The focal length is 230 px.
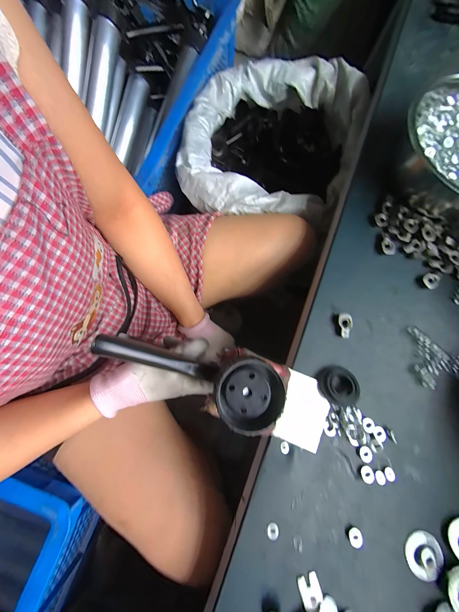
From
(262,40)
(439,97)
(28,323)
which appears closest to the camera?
(28,323)

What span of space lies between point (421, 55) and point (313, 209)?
0.258 m

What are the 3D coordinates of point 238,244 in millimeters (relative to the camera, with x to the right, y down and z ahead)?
(15, -106, 386)

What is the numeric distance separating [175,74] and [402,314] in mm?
719

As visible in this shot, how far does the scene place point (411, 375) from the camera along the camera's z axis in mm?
281

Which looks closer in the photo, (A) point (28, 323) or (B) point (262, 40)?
(A) point (28, 323)

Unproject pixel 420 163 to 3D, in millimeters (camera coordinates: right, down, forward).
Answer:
(243, -182, 288)

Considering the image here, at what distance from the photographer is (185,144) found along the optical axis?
0.418 metres

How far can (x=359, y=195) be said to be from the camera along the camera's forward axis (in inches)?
12.87

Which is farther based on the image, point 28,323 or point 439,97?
point 439,97

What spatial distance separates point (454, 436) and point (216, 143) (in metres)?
0.683

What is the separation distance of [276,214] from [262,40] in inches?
47.92

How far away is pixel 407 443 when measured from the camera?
0.263 m

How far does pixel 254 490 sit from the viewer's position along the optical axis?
251 millimetres

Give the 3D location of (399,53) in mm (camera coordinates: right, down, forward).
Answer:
(255, -379, 338)

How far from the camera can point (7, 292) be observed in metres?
0.160

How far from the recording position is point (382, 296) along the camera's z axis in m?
0.294

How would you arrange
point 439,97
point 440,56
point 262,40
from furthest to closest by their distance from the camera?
point 262,40
point 440,56
point 439,97

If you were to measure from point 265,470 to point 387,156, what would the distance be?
43.8 cm

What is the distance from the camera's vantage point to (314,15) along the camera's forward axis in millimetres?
722

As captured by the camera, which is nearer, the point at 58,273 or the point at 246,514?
the point at 58,273

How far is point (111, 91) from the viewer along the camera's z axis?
0.620 metres

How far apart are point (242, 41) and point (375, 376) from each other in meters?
1.568
